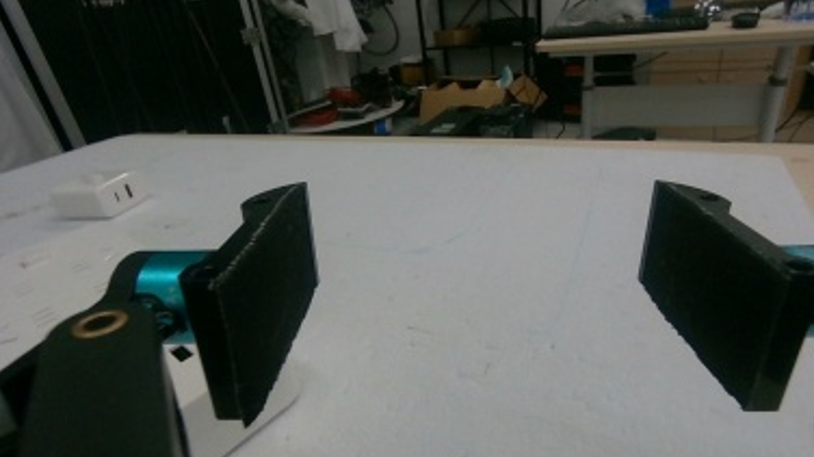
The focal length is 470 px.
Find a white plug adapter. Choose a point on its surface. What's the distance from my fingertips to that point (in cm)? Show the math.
Where the fingertips would meet: pixel (478, 264), depth: about 11.2 cm
White plug adapter: pixel (98, 196), depth: about 37.5 cm
Forward = object depth - fingertip depth = 37.5 - 11.2 = 26.3 cm
Right of the fingertips: about -28.5 cm
Down from the fingertips: about -4.0 cm
Distance = sqrt(forward^2 + right^2 + down^2) = sqrt(26.3^2 + (-28.5)^2 + (-4.0)^2) = 39.0 cm
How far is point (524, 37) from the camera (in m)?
2.903
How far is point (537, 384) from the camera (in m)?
0.182
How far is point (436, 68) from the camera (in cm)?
336.3
